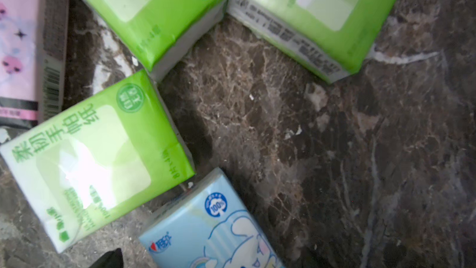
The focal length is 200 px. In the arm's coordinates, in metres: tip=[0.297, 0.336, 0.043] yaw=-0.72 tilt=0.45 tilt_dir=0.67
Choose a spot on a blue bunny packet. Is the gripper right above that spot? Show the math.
Blue bunny packet: pixel (223, 239)
Spot straight below the gripper: (209, 256)
Gap right in the image ~ 0.006 m
Gap up in the image ~ 0.008 m
Image right, in the arm's axes = (cos(yaw), sin(yaw)) = (cos(-0.72), sin(-0.72)) = (0.752, -0.659)
Image up, in the arm's axes = (-sin(yaw), cos(yaw)) = (0.659, 0.752)
Move = gap right * image right + gap up * image up = 0.006 * (0.752, -0.659) + 0.008 * (0.659, 0.752) = (0.010, 0.002) m
Goal = tip + move = (0.297, 0.336) + (0.010, 0.002) = (0.307, 0.338) m
Length of the move = sqrt(0.010**2 + 0.002**2) = 0.010 m
Lined up (within 0.02 m)? 0.010 < 0.02, so yes
